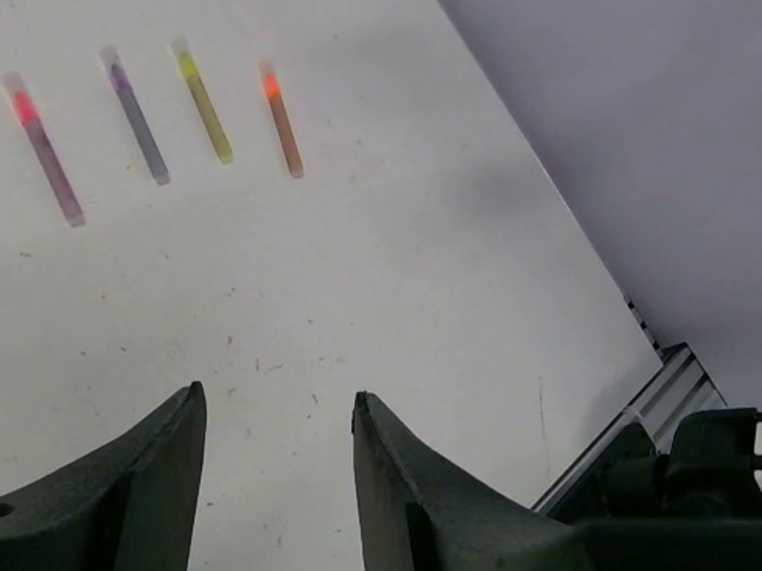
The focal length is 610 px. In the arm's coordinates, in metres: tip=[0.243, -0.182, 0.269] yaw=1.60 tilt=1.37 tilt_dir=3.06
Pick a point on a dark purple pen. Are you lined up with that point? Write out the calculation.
Dark purple pen: pixel (117, 77)
Where the gripper would land if lowered straight down: (80, 532)
Gap right in the picture ≈ -0.033 m, after correcting for the viewing angle (in raw pixels, the point is right of the landing spot)
Gap up in the picture ≈ 0.341 m
Picture right, in the arm's axes = (cos(yaw), sin(yaw)) = (cos(1.60), sin(1.60)) = (-0.029, 1.000)
Picture up, in the arm's axes = (-sin(yaw), cos(yaw)) = (-1.000, -0.029)
Move = gap right · picture right + gap up · picture up = -0.033 · (-0.029, 1.000) + 0.341 · (-1.000, -0.029) = (-0.340, -0.043) m
Goal = tip + move = (0.243, -0.182) + (-0.340, -0.043) = (-0.097, -0.225) m
Length of the move = √((-0.340)² + (-0.043)²) = 0.343 m
Lined up (within 0.02 m)? 0.343 ≥ 0.02, so no
